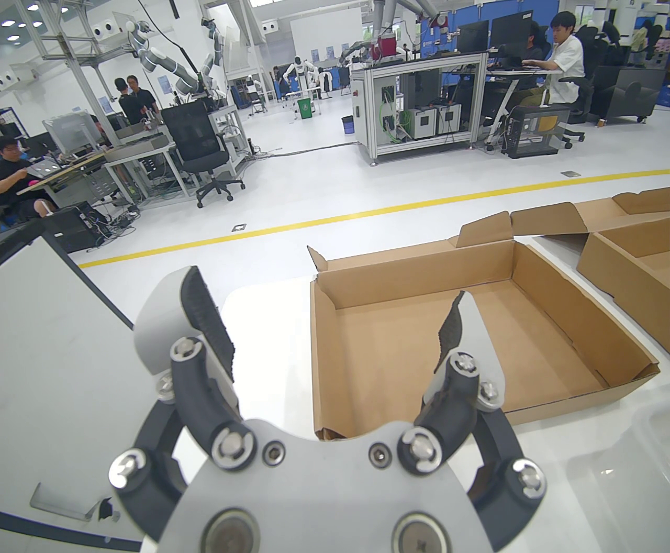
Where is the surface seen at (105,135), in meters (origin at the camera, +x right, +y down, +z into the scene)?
(-3.428, -2.238, 3.646)

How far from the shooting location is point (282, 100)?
235.77 inches

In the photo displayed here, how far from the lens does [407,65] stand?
2.343 meters

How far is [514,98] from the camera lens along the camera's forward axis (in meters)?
2.513

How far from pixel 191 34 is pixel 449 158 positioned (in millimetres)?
4691

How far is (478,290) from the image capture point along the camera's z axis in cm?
38.8

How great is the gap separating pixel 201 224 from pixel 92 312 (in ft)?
7.613

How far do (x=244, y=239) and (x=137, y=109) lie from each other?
12.259 feet

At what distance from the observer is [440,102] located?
279.8 cm

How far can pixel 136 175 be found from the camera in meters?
3.366

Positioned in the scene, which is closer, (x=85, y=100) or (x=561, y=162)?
(x=561, y=162)

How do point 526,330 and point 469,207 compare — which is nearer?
point 526,330

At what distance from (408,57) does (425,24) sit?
1.106 metres

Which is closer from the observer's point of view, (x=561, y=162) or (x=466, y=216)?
(x=466, y=216)

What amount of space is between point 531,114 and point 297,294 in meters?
3.255

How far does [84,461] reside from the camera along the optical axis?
0.394m

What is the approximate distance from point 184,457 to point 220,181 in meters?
3.236

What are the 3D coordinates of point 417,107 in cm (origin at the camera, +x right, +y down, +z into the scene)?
(107.8, -201.5, 284.3)

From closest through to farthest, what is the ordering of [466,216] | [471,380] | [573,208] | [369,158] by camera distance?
[471,380], [573,208], [466,216], [369,158]

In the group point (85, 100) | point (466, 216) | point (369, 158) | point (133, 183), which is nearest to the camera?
point (466, 216)

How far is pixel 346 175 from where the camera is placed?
2.816m

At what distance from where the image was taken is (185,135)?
8.775ft

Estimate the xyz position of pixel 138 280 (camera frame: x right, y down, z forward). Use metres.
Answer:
(-1.526, 0.012, 1.985)
